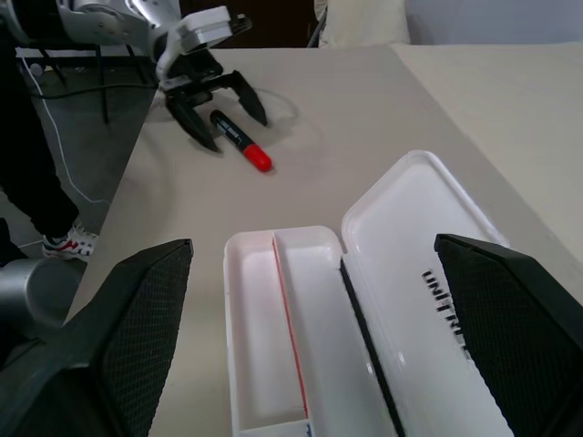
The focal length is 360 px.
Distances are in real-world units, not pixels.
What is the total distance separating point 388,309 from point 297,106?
319 mm

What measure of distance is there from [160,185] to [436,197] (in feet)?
0.81

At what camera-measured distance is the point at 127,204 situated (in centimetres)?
32.0

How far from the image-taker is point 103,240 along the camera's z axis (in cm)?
28.9

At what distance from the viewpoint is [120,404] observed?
59mm

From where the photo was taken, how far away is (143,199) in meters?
0.33

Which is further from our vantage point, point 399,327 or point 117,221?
point 117,221

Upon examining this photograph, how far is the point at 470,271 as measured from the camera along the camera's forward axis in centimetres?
8.6

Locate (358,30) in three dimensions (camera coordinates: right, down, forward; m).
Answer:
(0.202, -0.531, 1.008)

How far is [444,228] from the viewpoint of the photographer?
205mm

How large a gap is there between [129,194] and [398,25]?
97.5cm

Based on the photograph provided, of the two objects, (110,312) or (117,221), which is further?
(117,221)

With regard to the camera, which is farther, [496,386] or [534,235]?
[534,235]

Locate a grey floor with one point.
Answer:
(100, 128)

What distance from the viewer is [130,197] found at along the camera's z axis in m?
0.33

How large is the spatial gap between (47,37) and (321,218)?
330 millimetres

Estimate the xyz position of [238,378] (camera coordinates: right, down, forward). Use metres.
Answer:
(-0.029, 0.094, 0.209)

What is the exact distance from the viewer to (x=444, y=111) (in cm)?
48.3
